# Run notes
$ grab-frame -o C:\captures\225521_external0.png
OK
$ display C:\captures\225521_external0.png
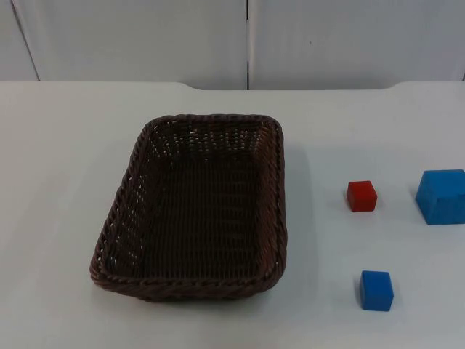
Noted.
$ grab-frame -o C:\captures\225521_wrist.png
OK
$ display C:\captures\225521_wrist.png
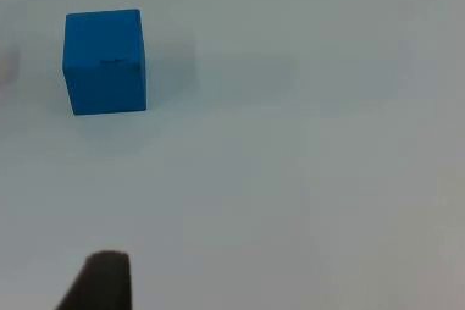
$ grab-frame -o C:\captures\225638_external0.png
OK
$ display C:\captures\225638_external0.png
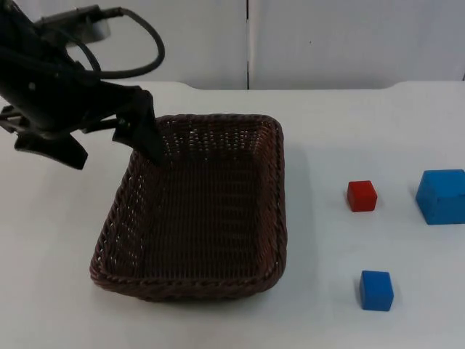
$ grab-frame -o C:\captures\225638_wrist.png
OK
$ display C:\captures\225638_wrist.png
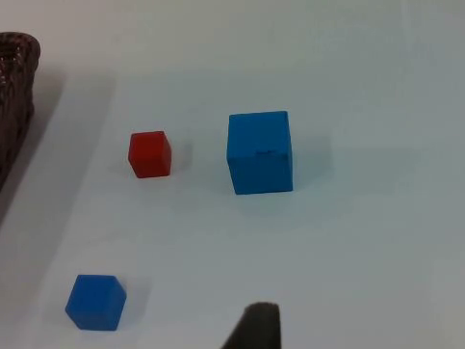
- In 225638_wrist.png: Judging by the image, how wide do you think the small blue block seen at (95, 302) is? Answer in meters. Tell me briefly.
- 0.040 m or so.
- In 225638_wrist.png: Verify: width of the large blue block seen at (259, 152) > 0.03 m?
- yes
